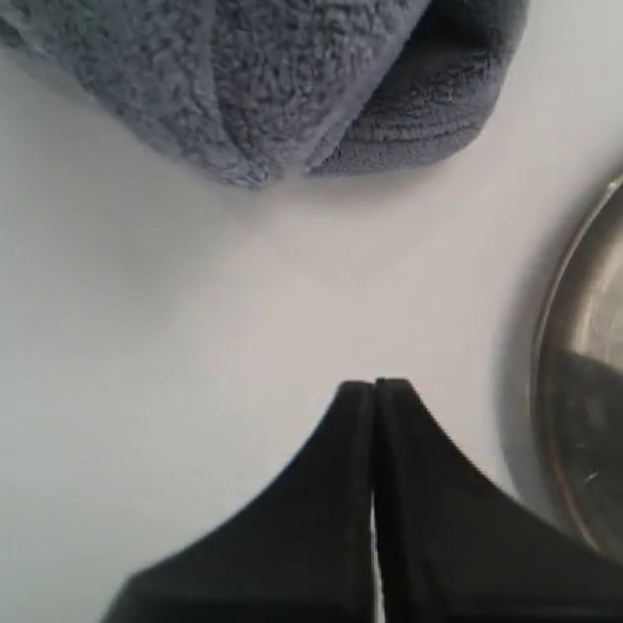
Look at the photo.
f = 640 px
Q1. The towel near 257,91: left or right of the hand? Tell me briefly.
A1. Confirmed: left.

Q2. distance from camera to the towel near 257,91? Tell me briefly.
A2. Depth: 144 mm.

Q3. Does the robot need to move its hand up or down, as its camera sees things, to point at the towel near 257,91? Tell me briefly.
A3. Up, toward the towel near 257,91.

